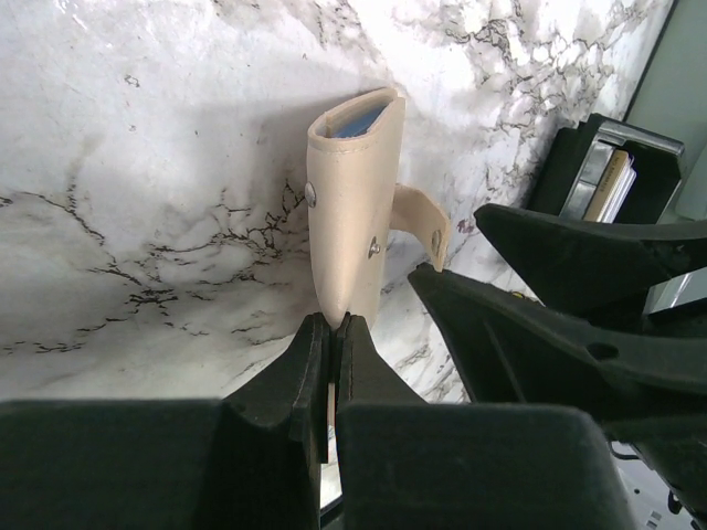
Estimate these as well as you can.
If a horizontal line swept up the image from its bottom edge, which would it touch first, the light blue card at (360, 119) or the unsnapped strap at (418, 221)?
the unsnapped strap
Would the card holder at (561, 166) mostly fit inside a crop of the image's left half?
no
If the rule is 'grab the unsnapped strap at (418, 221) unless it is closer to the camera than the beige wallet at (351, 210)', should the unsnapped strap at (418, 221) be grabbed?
yes
